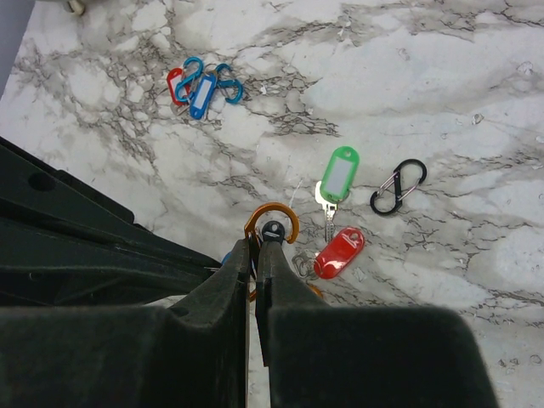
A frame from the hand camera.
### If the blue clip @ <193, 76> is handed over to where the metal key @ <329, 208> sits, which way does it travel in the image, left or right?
right

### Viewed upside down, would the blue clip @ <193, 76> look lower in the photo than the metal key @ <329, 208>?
yes

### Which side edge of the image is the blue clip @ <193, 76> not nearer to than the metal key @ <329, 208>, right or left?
right

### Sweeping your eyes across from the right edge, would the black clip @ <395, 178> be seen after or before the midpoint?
before

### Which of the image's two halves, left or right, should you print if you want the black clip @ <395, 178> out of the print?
left

